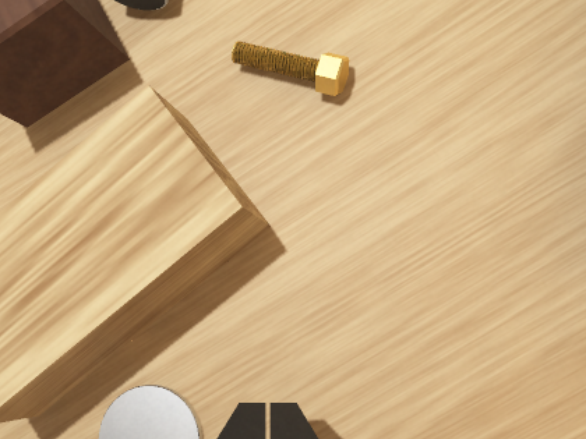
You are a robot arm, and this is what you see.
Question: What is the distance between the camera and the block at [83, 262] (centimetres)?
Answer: 12.7 centimeters, roughly.

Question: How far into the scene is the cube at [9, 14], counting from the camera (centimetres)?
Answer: Estimated at 13.0 centimeters.

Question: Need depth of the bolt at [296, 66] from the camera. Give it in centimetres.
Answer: Roughly 14.1 centimeters from the viewpoint.

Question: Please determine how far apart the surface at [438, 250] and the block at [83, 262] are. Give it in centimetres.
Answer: 7.1 centimeters or so.

